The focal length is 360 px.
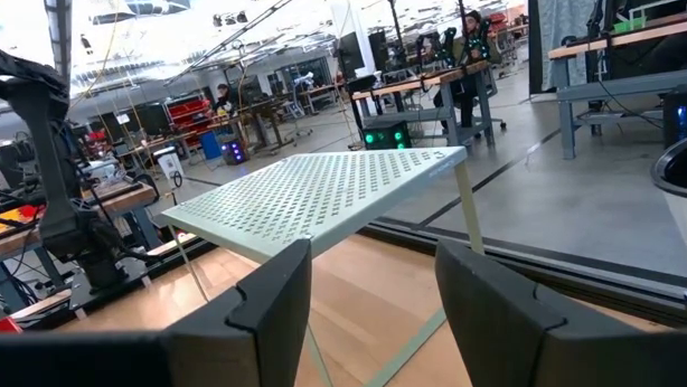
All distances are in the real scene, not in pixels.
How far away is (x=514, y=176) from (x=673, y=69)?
3.757ft

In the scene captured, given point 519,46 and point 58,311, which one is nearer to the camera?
point 58,311

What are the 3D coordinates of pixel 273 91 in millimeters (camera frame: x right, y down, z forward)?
(-922, -1351, 4786)

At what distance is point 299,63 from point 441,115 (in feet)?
7.627

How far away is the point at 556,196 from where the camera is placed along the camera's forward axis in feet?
7.663

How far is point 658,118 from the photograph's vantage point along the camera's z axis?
2624 mm

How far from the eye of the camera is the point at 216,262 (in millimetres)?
671

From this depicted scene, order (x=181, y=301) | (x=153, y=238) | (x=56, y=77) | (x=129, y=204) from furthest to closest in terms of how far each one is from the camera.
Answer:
1. (x=153, y=238)
2. (x=129, y=204)
3. (x=56, y=77)
4. (x=181, y=301)

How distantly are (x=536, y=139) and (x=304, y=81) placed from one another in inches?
112.73

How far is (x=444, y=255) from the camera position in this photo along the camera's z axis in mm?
99

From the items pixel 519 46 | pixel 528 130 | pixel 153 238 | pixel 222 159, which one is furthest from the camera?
pixel 519 46

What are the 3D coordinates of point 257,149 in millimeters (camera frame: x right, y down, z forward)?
(-1144, -592, 4857)

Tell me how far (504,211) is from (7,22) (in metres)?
4.581

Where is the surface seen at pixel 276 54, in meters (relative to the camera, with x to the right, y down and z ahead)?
(-0.858, -1.796, 4.670)

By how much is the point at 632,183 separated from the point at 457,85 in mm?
1735

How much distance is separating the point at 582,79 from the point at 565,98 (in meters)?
0.295

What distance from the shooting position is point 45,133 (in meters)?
0.603

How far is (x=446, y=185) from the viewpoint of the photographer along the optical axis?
9.386 ft

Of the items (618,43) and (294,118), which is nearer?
(618,43)

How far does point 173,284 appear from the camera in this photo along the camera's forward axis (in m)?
0.626

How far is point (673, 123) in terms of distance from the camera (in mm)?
2255

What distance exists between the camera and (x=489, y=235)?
2.118 metres
